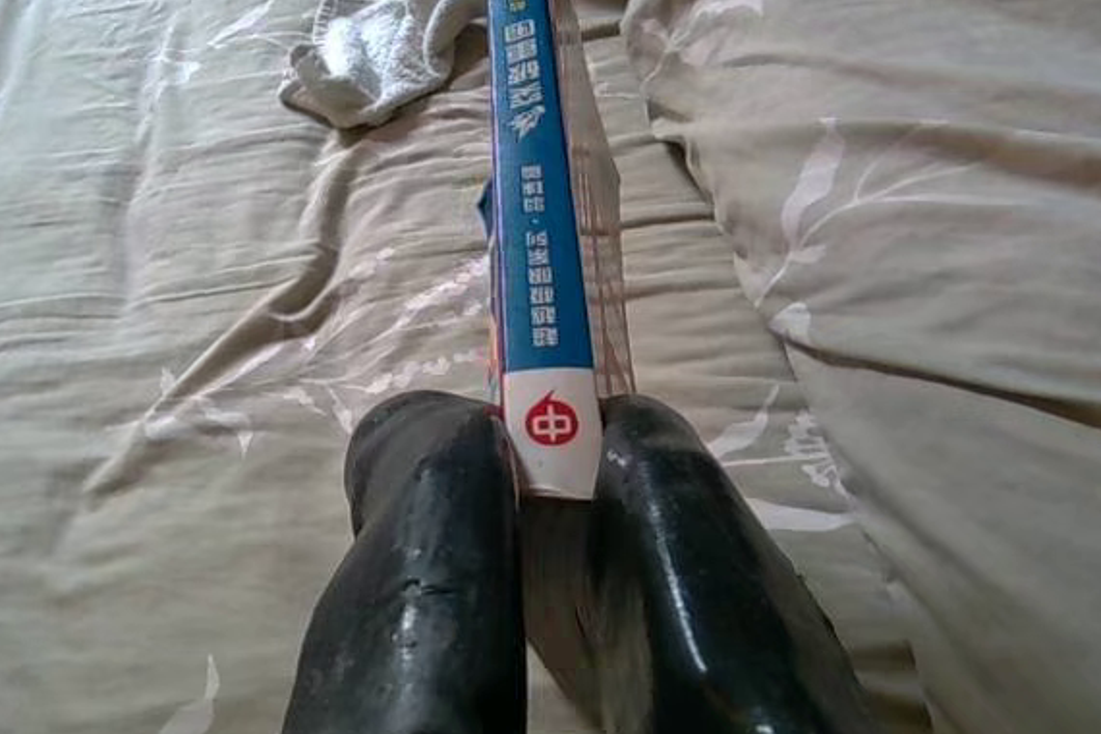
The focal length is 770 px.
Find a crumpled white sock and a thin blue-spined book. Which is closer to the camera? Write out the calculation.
Crumpled white sock: pixel (377, 49), depth ≈ 60.4 cm
Thin blue-spined book: pixel (541, 217), depth ≈ 11.0 cm
Compare the depths: 11.0 < 60.4
Closer: thin blue-spined book
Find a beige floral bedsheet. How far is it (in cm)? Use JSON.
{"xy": [186, 412], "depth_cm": 44.8}
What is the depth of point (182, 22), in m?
0.70
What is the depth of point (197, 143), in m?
0.60
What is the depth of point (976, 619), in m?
0.26
